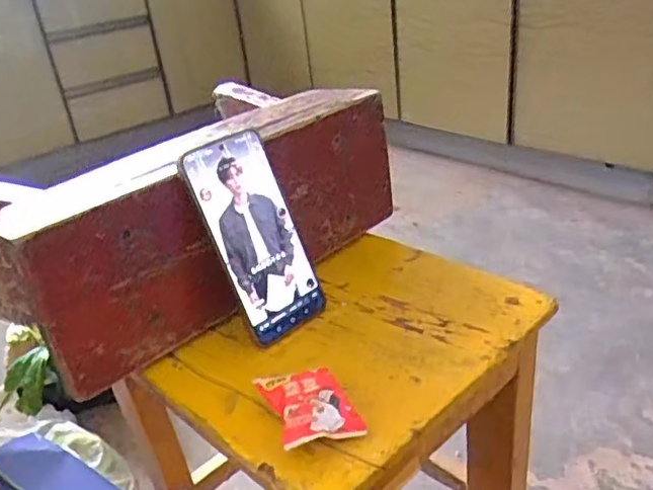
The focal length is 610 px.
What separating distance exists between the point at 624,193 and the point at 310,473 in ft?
6.869

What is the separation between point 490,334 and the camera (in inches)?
18.57

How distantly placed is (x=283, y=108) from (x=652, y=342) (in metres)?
1.017

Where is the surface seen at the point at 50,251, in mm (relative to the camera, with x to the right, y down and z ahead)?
(-183, 4, 401)

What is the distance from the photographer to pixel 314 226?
0.609m

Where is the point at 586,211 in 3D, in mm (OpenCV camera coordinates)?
(852, -111, 1999)

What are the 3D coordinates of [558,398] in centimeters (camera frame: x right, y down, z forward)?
(42.3, 28.0, 111.4)

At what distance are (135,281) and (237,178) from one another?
0.360 ft

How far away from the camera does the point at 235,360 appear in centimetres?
47.8

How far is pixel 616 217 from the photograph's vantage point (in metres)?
1.881

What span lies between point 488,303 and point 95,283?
308mm

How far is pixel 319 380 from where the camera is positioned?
41.9cm

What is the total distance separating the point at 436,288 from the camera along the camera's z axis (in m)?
0.534

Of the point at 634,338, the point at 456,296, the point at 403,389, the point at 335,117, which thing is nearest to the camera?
the point at 403,389

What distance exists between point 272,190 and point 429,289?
162mm

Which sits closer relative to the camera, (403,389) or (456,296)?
(403,389)

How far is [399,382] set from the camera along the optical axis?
430 millimetres

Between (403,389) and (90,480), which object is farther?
(90,480)

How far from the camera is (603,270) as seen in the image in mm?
1544

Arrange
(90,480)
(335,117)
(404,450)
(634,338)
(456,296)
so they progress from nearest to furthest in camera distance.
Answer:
(404,450) → (456,296) → (335,117) → (90,480) → (634,338)

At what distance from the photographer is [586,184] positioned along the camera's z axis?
7.738 ft

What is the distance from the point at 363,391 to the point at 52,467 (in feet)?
1.942

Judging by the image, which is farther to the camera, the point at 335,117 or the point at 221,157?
the point at 335,117
